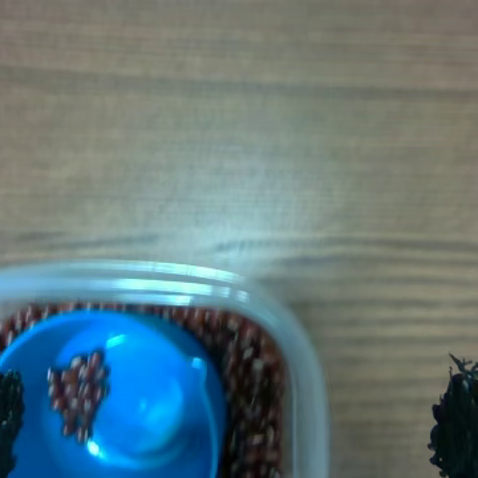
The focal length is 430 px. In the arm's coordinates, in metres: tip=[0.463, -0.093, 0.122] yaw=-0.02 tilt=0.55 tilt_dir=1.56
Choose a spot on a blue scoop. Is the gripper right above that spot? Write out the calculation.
Blue scoop: at (161, 417)
Spot straight below the gripper: (237, 346)
Gap right in the picture ≈ -0.031 m
Gap up in the picture ≈ -0.031 m
Picture right, in the arm's axes = (cos(yaw), sin(yaw)) = (cos(-0.02), sin(-0.02)) = (1.000, -0.020)
Picture up, in the arm's axes = (-sin(yaw), cos(yaw)) = (0.020, 1.000)
Move = gap right × picture right + gap up × picture up = -0.031 × (1.000, -0.020) + (-0.031) × (0.020, 1.000) = (-0.032, -0.030) m
Target = tip + move = (0.463, -0.093) + (-0.032, -0.030) = (0.431, -0.123) m
Length of the move = √((-0.032)² + (-0.030)²) = 0.044 m
Lined up (within 0.02 m)? 0.044 ≥ 0.02, so no
